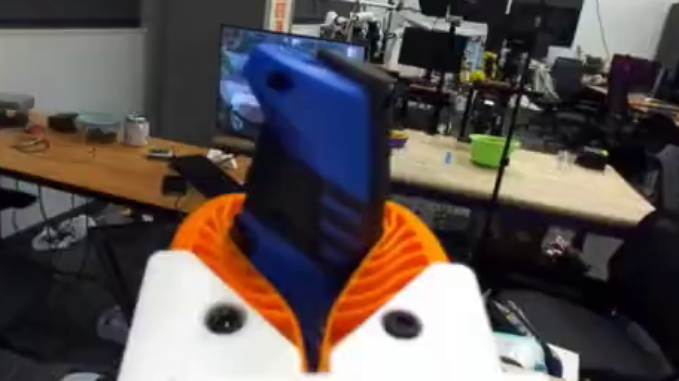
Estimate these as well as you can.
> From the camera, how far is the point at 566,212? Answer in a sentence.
Looking through the camera, the point at 566,212 is about 209 cm away.
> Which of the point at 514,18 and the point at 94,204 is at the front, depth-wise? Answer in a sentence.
When the point at 514,18 and the point at 94,204 are compared by distance to the camera, the closer is the point at 94,204.
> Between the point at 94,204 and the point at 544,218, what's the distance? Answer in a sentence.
Going straight from the point at 94,204 to the point at 544,218 covers 229 cm.
